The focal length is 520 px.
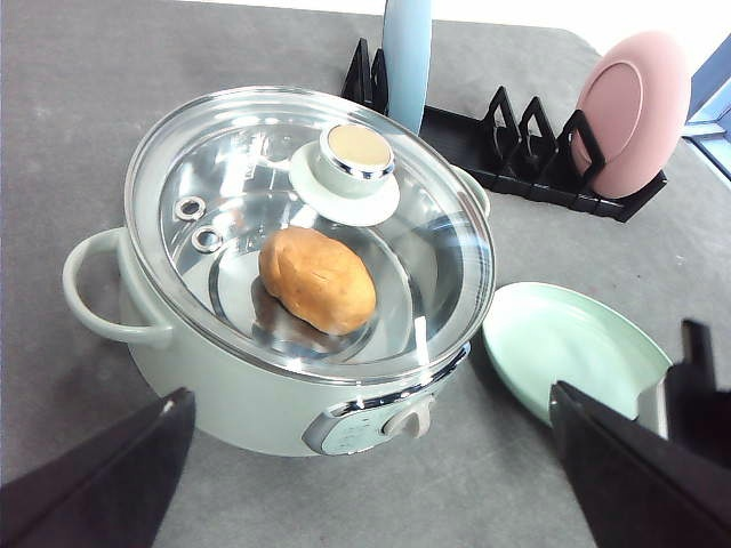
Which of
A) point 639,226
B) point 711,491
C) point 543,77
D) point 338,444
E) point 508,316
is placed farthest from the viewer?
point 543,77

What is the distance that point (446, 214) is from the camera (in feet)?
1.349

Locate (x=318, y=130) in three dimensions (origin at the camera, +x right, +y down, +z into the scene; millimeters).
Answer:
(-49, -112, 408)

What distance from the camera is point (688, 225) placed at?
77.8 centimetres

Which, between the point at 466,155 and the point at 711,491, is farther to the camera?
the point at 466,155

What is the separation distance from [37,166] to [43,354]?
0.185m

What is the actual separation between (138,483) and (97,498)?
0.041 ft

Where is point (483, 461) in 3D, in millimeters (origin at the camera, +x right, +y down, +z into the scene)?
(86, 157, 431)

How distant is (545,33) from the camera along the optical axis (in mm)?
1030

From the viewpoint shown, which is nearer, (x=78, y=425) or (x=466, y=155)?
(x=78, y=425)

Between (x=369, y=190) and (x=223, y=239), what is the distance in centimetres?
15.6

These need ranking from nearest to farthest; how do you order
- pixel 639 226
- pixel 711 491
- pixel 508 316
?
pixel 711 491
pixel 508 316
pixel 639 226

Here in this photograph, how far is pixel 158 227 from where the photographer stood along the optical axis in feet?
0.991

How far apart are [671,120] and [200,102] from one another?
499 mm

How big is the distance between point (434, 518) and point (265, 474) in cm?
13.0

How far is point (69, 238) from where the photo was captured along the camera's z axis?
42.4cm

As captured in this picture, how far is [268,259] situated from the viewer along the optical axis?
1.197 ft

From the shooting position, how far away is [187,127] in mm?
343

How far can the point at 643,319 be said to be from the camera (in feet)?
2.008

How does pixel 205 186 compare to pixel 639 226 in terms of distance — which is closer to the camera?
pixel 205 186

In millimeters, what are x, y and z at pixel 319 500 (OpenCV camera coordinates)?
(-43, 161, 369)

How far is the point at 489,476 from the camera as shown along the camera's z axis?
425mm

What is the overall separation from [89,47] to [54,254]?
0.281m
